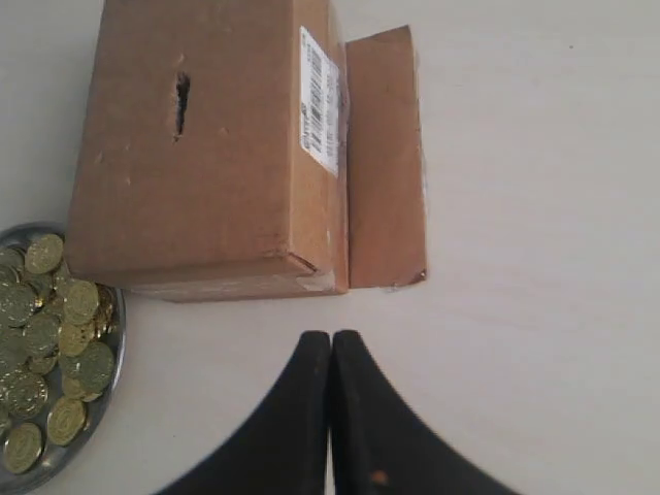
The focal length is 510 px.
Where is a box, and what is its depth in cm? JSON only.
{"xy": [211, 190], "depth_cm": 25.9}
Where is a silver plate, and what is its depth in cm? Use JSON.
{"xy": [56, 458], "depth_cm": 35.5}
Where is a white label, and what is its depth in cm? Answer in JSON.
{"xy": [320, 72], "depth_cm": 29.8}
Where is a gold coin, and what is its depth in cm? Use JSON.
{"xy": [67, 417], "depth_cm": 35.9}
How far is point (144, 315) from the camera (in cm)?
37.2
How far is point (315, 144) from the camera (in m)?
0.28
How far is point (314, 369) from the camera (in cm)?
9.5
